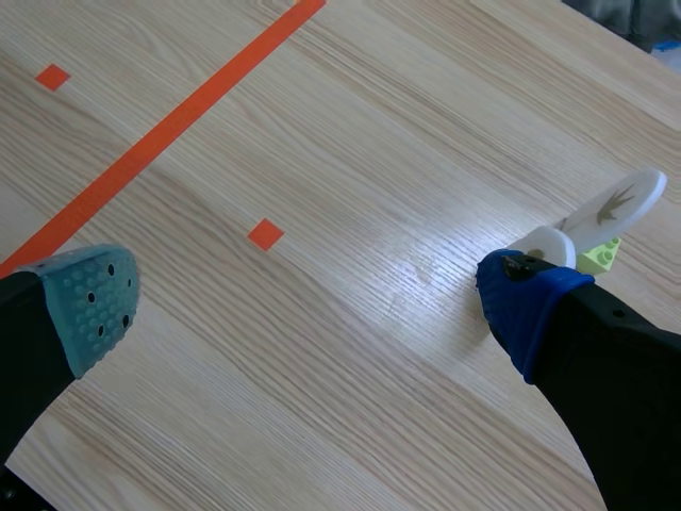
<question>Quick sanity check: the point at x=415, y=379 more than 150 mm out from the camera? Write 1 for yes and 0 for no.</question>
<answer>1</answer>
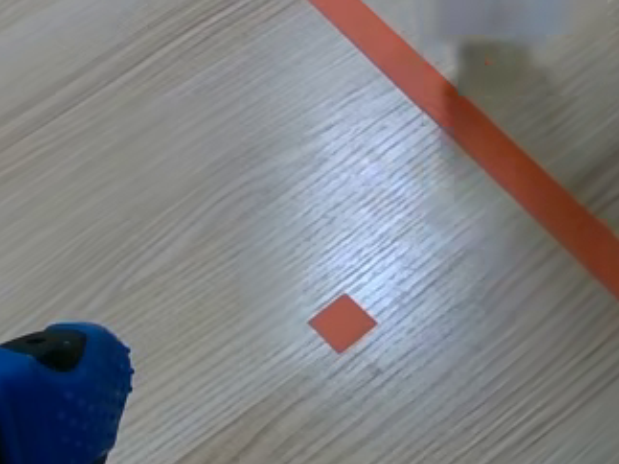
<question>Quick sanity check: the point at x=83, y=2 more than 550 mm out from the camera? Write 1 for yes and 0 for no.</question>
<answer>0</answer>
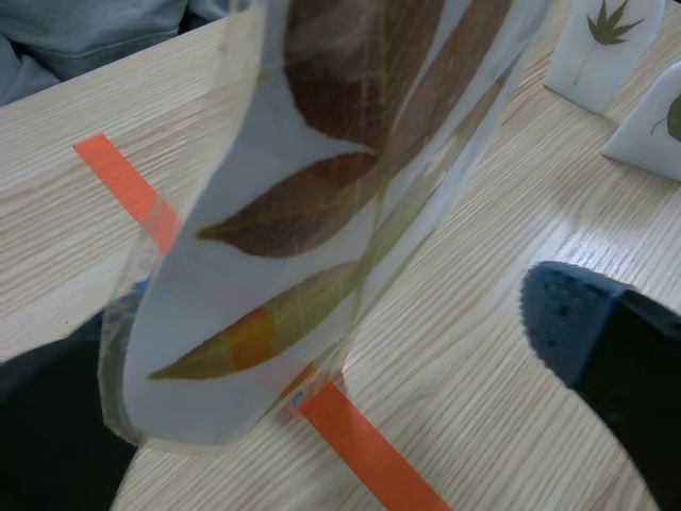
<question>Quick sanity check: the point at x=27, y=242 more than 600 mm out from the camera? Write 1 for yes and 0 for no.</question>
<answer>0</answer>
